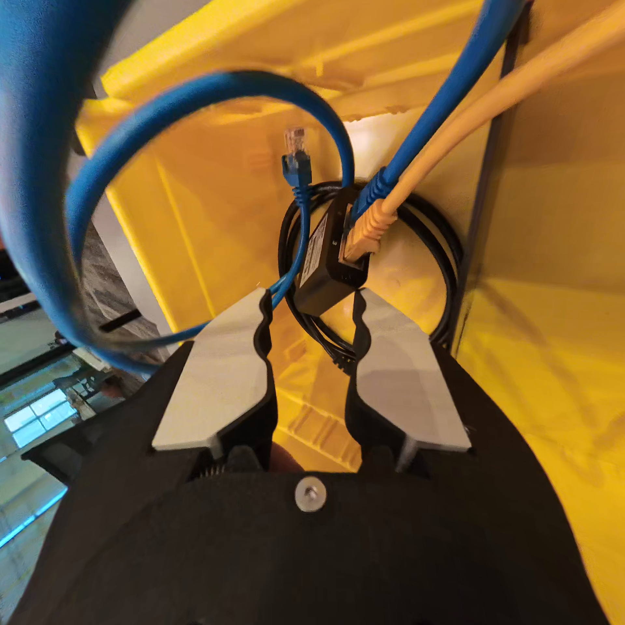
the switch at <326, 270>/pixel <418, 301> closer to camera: the switch at <326, 270>
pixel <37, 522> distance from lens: 412 cm
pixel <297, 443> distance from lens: 19 cm
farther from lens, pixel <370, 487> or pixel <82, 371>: pixel <82, 371>
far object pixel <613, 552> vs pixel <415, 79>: pixel <613, 552>
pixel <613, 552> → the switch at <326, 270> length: 19 cm
